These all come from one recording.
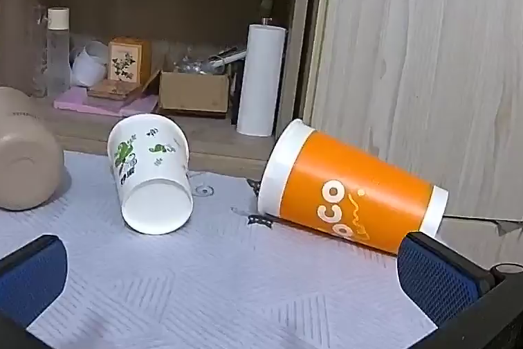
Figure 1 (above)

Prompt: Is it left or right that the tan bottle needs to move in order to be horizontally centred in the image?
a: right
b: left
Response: a

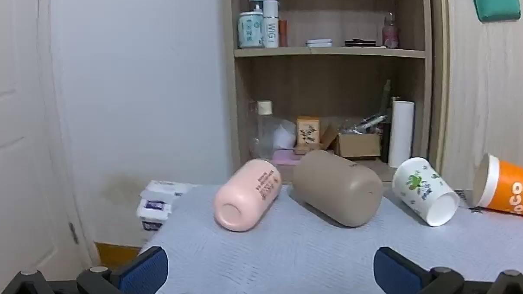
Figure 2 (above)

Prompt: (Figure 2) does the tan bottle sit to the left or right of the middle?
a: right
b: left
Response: a

